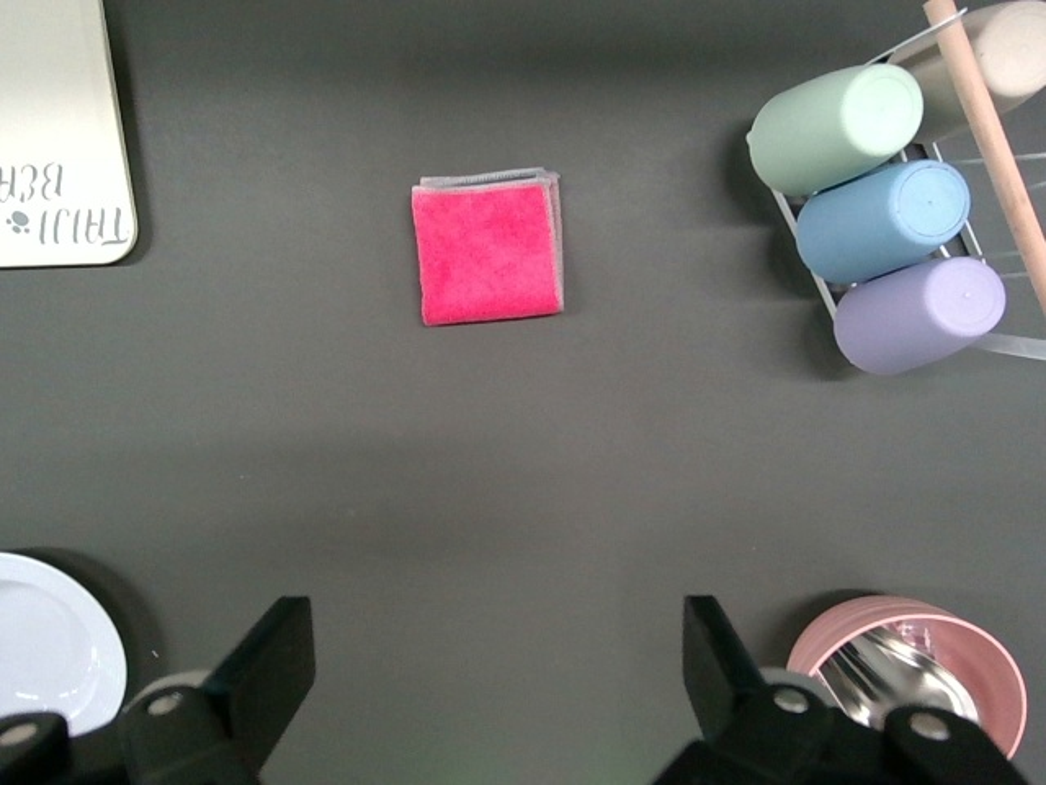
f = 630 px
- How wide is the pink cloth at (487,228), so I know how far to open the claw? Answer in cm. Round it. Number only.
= 12
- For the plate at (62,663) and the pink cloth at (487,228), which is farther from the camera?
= plate
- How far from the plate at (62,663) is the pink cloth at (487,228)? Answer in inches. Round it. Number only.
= 24
